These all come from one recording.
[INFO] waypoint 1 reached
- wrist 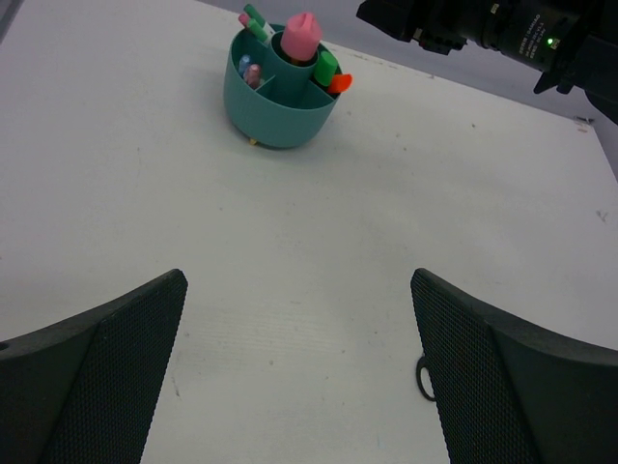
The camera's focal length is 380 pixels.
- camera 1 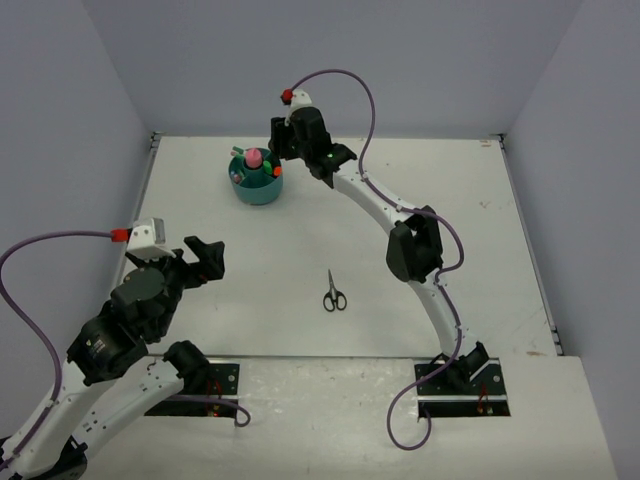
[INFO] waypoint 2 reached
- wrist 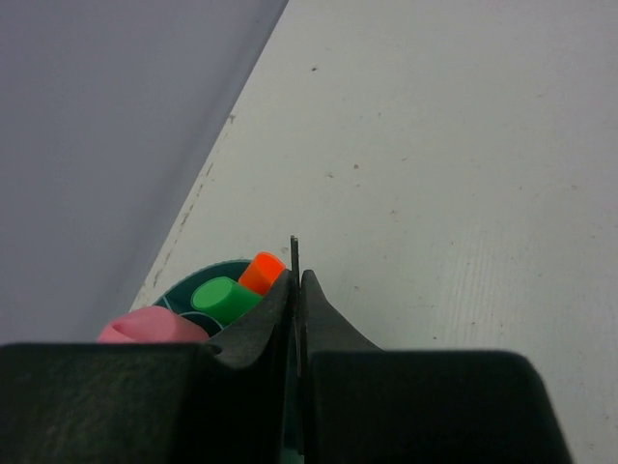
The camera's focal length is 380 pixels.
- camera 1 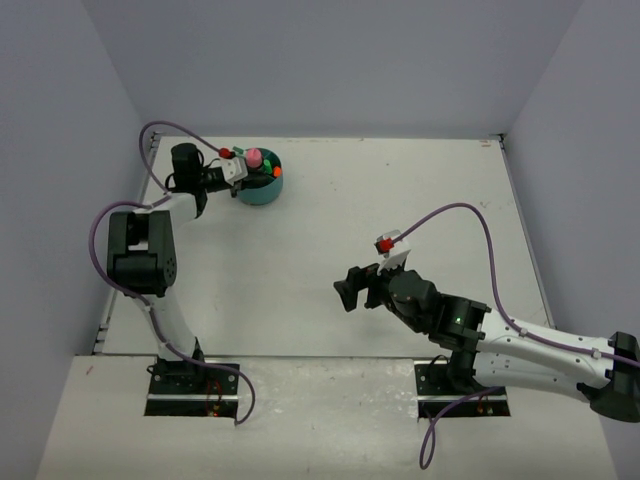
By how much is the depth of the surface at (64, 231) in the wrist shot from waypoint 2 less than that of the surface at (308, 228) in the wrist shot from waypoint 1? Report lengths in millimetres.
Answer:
130
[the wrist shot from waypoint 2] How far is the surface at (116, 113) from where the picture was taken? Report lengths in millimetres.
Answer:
401
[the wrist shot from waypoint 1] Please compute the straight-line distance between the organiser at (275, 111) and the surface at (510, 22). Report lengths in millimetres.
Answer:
252
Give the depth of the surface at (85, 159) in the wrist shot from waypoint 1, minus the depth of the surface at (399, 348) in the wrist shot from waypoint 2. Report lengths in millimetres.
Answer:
160
